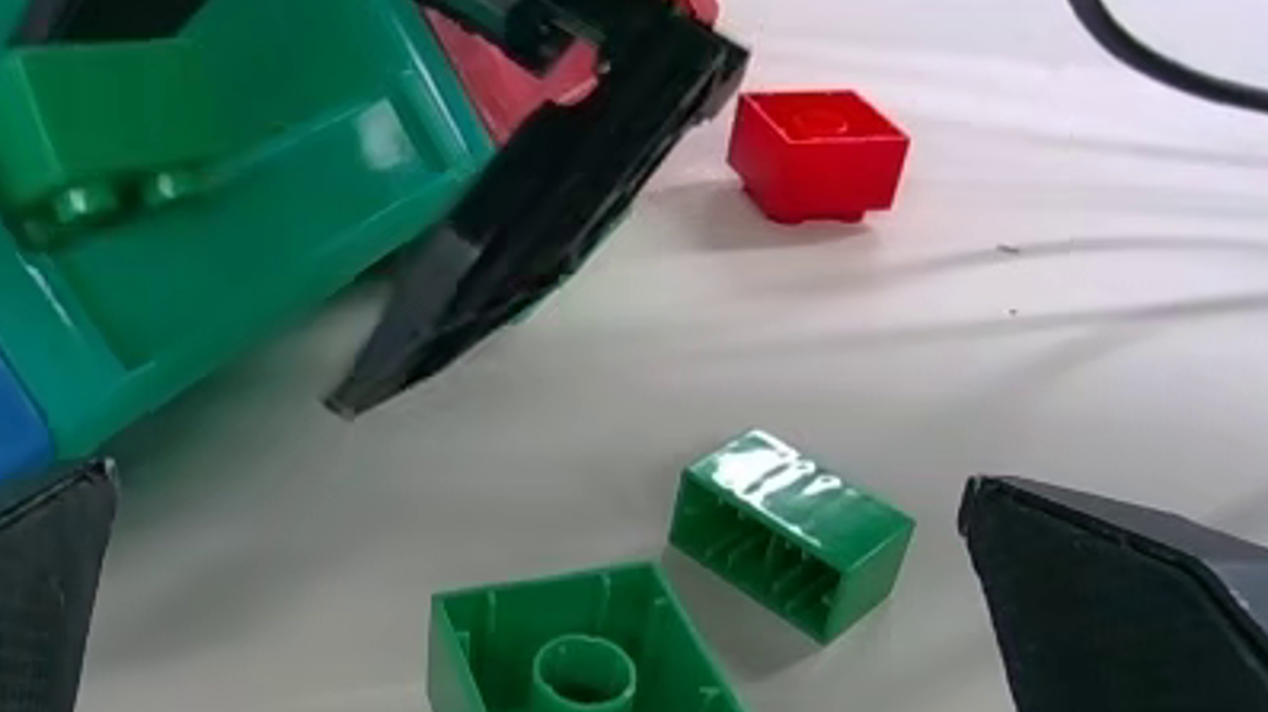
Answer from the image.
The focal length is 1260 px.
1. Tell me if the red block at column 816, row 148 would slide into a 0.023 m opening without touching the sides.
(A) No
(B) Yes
(A)
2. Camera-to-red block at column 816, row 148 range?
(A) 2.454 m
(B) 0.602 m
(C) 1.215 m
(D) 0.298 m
(D)
